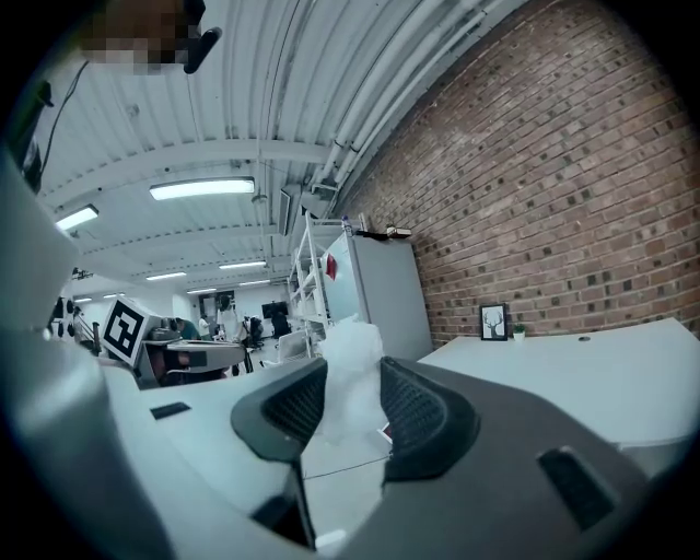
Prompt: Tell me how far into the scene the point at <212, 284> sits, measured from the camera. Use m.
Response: 3.69m

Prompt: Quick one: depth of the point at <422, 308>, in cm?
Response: 112cm

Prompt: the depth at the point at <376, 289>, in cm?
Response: 96cm

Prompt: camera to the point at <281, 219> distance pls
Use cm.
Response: 252cm

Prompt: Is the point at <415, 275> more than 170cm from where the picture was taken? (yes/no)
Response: No

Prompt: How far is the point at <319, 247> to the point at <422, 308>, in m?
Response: 0.98m

